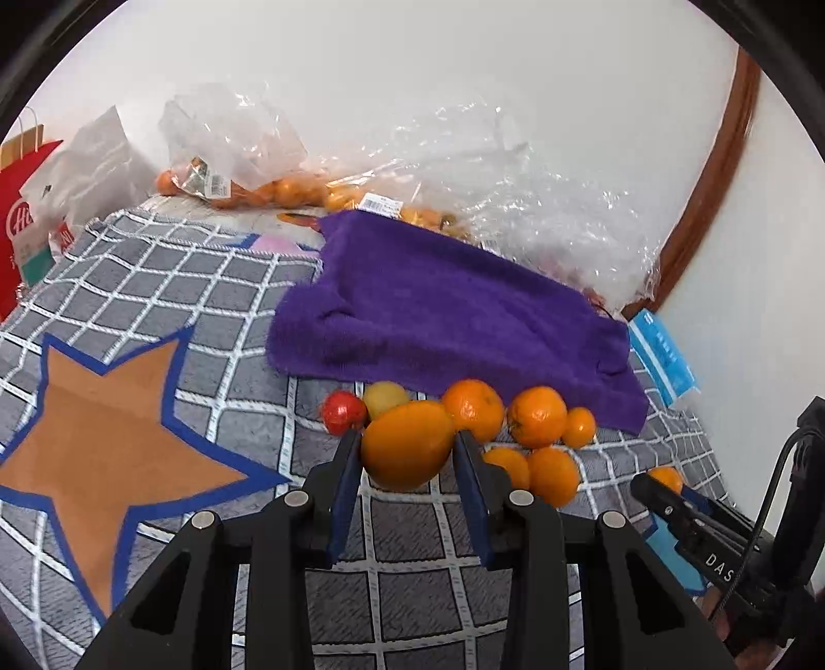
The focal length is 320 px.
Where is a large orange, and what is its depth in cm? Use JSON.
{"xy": [406, 445], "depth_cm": 10.5}
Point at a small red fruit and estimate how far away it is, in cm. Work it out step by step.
Location: (343, 413)
Opposite edges: (320, 420), (363, 403)
Apparent size = √((363 − 320)² + (420 − 403)²) = 46 px
Real size ≈ 2.4 cm
Distance from the camera = focal length × real size ÷ apparent size = 320 × 2.4 ÷ 46 = 16.7 cm
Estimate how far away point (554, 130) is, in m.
0.380
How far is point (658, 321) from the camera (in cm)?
39.2
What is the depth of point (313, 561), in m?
0.063
